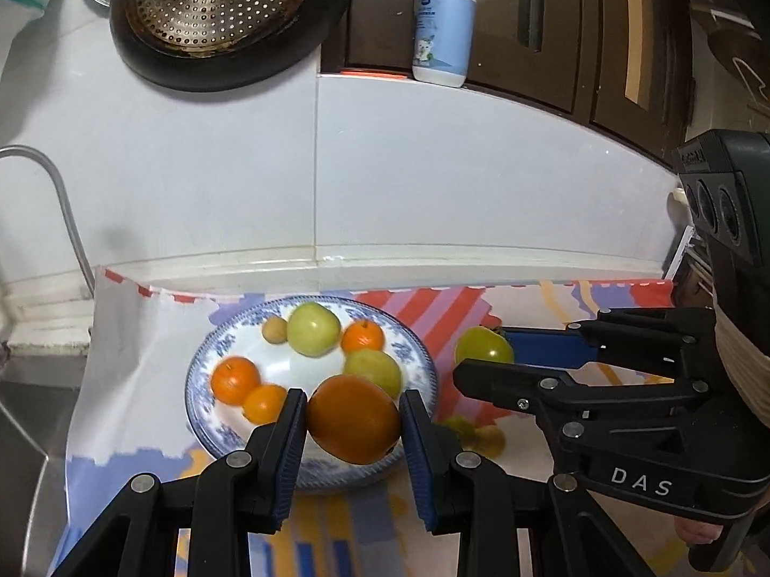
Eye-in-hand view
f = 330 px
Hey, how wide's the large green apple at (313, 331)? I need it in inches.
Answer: 1.9
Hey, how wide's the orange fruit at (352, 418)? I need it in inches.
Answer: 1.3
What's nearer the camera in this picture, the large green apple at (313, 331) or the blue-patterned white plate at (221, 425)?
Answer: blue-patterned white plate
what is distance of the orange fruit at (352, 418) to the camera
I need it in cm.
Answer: 10.4
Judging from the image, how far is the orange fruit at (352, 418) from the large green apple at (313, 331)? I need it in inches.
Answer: 7.2
